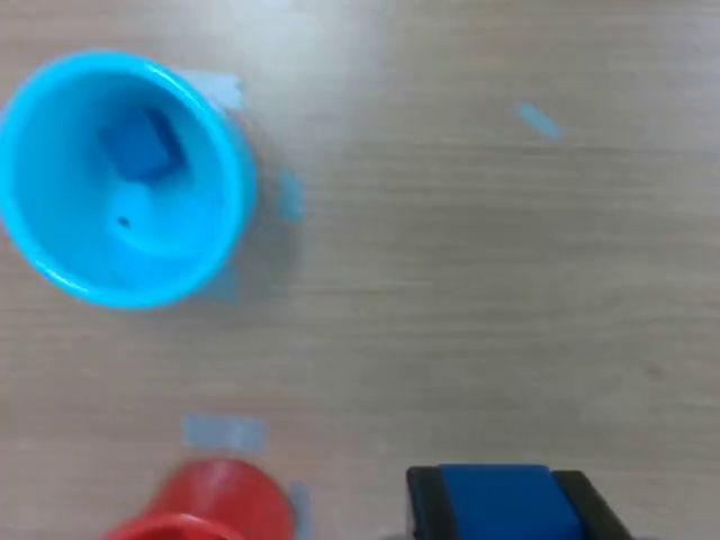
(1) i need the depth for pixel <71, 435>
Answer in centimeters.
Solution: 37.9 centimeters.
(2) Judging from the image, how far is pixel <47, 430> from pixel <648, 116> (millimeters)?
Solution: 350 millimeters.
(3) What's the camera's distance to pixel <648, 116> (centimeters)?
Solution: 32.9 centimeters.
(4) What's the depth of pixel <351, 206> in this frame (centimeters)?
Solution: 34.6 centimeters.
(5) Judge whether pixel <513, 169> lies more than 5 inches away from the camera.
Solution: Yes.
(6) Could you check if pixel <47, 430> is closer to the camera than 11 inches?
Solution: No.
